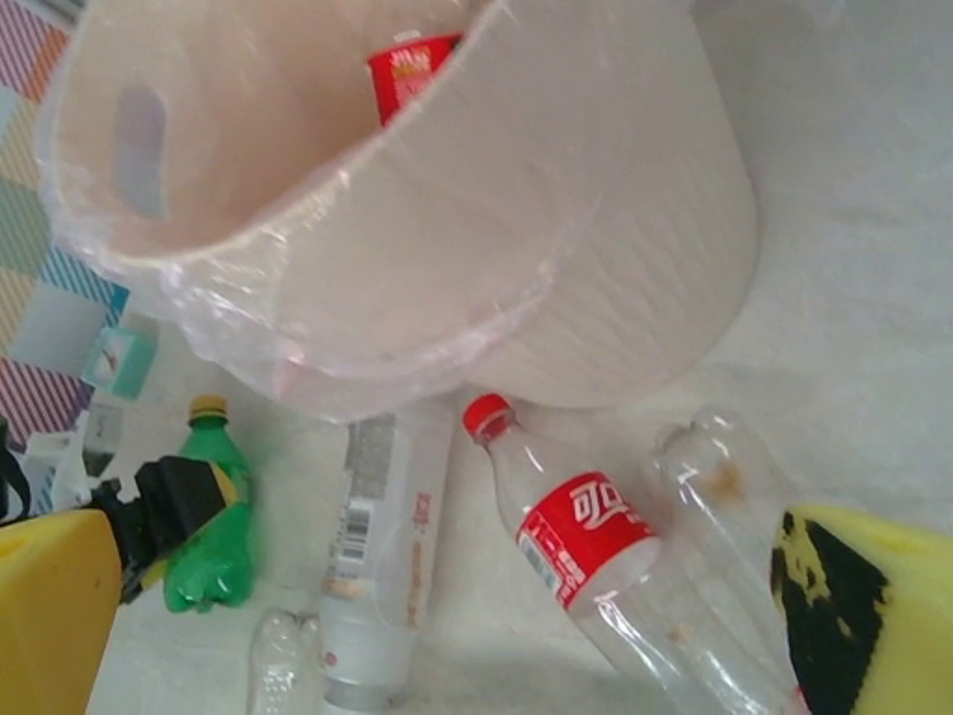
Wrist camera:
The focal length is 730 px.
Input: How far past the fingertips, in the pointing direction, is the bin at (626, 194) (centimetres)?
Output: approximately 19.0 centimeters
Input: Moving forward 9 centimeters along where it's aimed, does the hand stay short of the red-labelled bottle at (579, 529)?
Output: yep
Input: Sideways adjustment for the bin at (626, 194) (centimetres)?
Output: right 7.1 centimeters
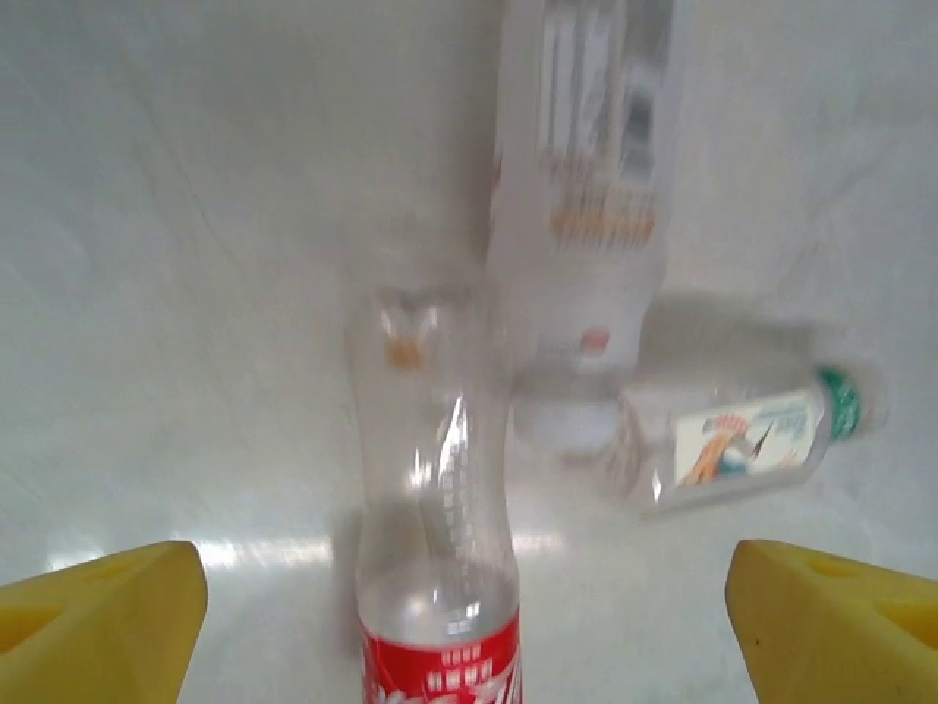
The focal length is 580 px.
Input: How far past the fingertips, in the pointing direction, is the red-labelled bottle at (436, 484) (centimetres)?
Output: approximately 10.2 centimeters
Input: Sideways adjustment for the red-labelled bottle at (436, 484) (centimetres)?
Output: left 1.0 centimeters
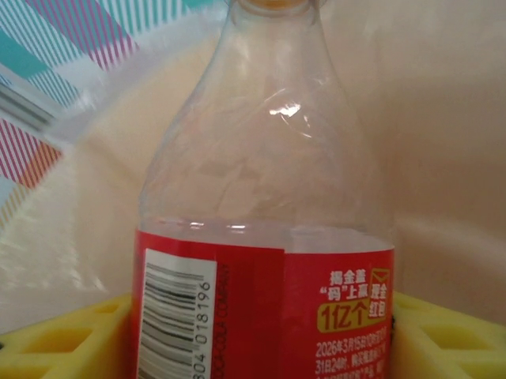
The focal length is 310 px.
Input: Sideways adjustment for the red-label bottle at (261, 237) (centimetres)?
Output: right 0.1 centimeters
